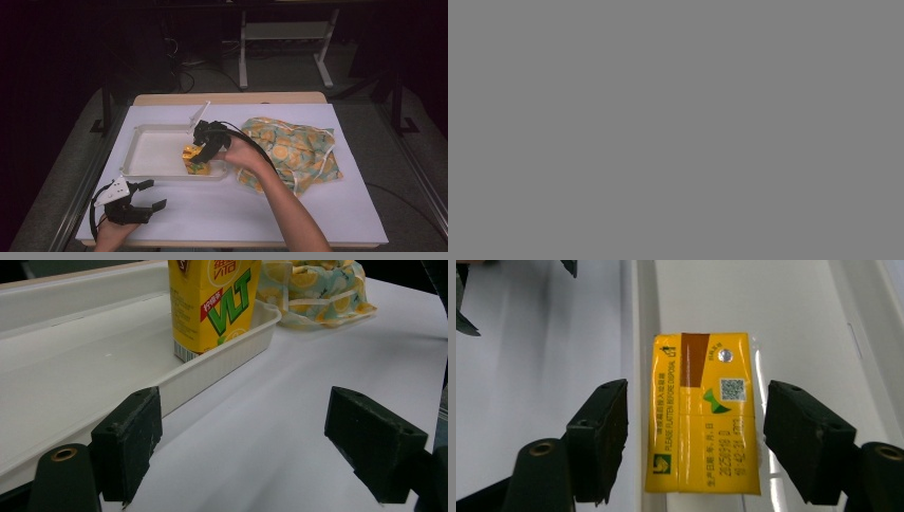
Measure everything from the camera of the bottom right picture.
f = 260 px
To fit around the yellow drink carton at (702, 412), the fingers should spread 3.9 cm.
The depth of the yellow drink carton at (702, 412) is 9.9 cm.
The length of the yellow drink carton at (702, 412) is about 6.2 cm.
